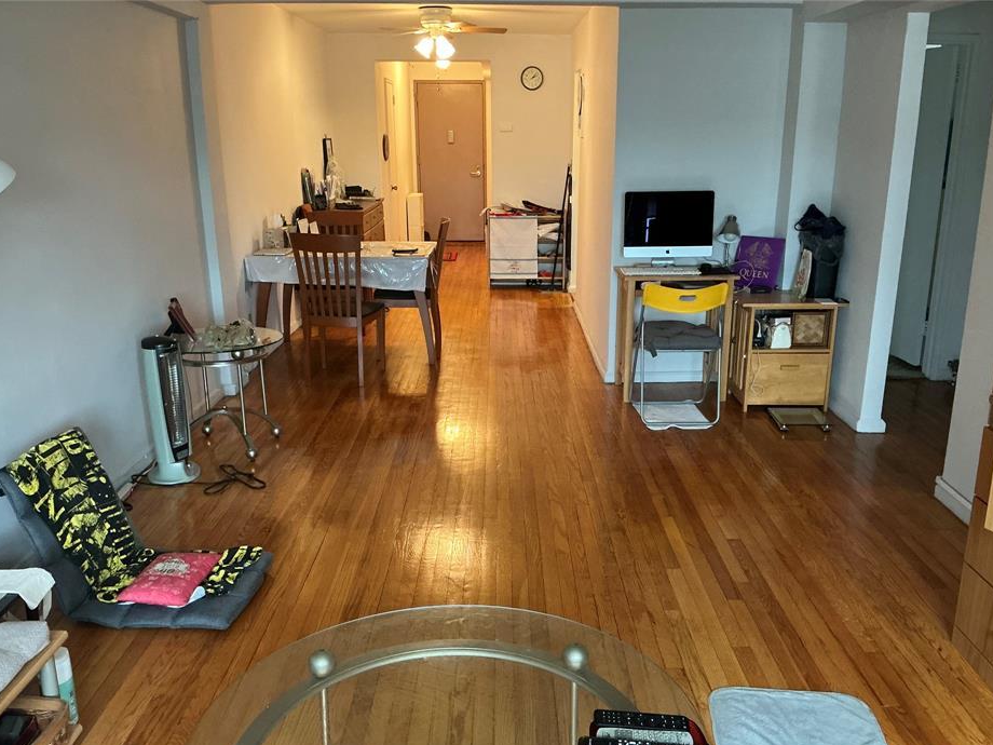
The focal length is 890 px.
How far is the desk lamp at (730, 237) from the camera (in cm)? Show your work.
Edge pixels: (736, 216), (721, 264)
Physical span ≈ 28.8 cm
Span in the image = √((736 - 721)² + (264 - 216)²) = 50 px
Depth = focal length × physical span / span in the image = 890 × 28.8 / 50 = 512.6 cm
